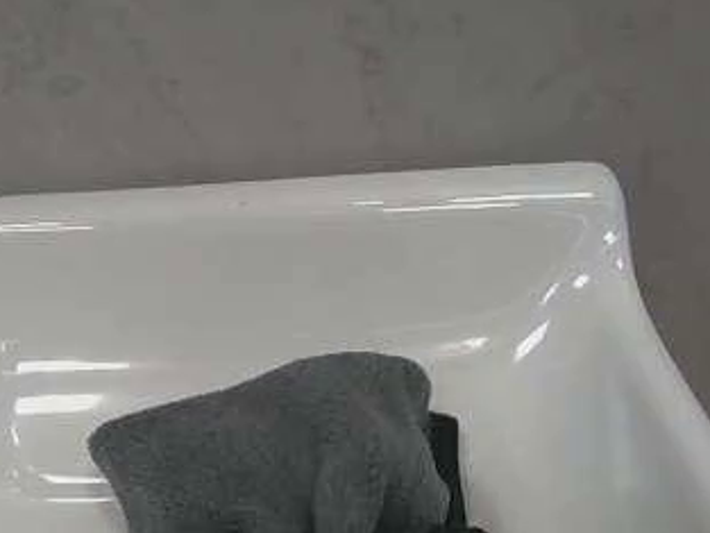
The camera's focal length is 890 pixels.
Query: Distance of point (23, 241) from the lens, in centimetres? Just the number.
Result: 30
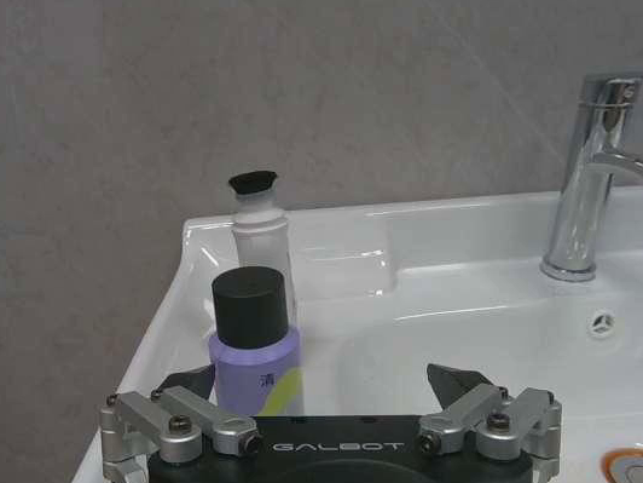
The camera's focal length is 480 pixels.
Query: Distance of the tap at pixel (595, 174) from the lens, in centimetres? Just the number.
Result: 45
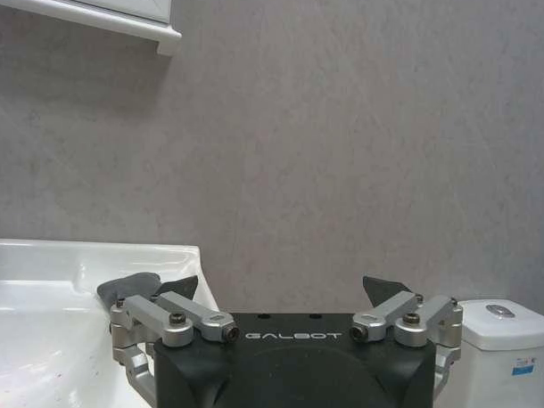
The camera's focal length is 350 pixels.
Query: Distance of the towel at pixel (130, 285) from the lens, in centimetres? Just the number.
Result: 57
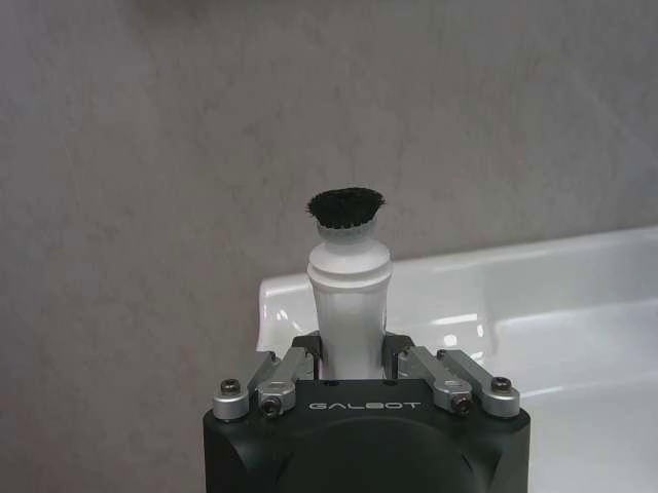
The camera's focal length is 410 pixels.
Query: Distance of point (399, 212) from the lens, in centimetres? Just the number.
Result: 39
